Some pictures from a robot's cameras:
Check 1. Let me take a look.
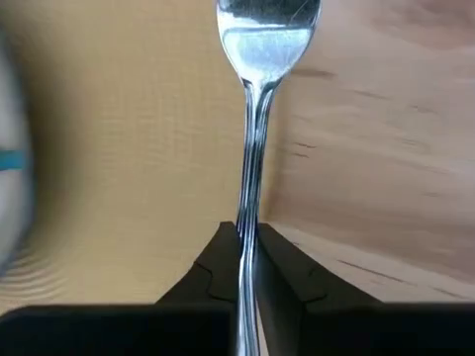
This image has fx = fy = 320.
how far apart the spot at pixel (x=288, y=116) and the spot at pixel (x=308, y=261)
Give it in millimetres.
81mm
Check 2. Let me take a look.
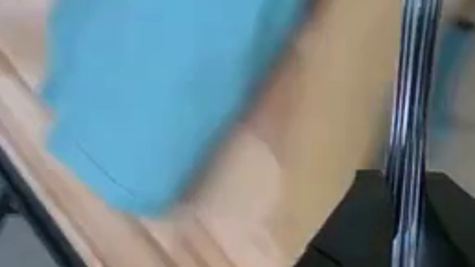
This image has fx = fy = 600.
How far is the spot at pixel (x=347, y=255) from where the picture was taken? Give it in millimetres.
72mm
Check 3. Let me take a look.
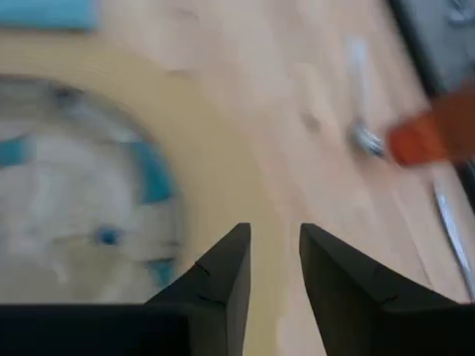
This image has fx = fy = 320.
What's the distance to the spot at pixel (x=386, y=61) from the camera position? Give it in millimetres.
442mm
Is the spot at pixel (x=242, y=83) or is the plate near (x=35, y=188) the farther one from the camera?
the spot at pixel (x=242, y=83)
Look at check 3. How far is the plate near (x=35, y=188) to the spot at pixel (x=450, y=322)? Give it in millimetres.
255mm
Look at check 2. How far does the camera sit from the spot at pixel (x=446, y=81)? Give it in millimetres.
189mm
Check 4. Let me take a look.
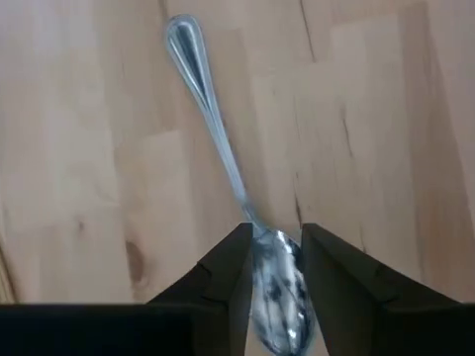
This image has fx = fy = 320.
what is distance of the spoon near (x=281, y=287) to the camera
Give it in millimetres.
144mm
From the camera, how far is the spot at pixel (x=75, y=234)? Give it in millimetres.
193mm
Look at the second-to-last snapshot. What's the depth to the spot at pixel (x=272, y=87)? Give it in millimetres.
349mm
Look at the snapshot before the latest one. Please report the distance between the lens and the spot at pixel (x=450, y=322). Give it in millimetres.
39mm
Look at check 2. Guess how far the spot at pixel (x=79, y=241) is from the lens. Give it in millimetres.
371mm
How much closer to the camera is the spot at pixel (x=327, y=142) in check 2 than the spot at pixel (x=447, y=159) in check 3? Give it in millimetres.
105mm
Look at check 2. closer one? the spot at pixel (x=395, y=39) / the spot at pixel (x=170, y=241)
the spot at pixel (x=395, y=39)
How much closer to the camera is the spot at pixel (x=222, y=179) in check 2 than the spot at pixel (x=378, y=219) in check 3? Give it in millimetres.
81mm
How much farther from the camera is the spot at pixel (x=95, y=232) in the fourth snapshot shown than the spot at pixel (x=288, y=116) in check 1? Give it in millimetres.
46mm
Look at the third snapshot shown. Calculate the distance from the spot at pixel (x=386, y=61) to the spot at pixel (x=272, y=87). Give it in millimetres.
204mm
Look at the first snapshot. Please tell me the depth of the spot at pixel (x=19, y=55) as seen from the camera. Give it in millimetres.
163mm
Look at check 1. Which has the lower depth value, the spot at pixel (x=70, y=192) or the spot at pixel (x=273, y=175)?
the spot at pixel (x=273, y=175)
